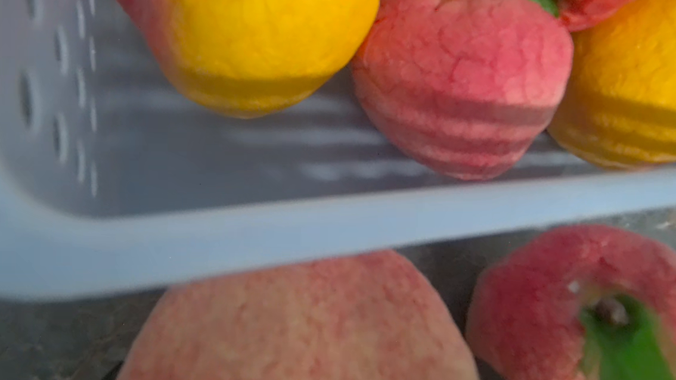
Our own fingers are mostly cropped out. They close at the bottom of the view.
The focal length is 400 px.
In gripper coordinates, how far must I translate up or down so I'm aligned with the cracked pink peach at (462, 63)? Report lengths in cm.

The gripper should go 6.0 cm up.

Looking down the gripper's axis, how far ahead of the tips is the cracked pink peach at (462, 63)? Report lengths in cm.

3.8 cm from the fingertips.

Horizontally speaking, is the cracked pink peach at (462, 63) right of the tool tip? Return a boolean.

true

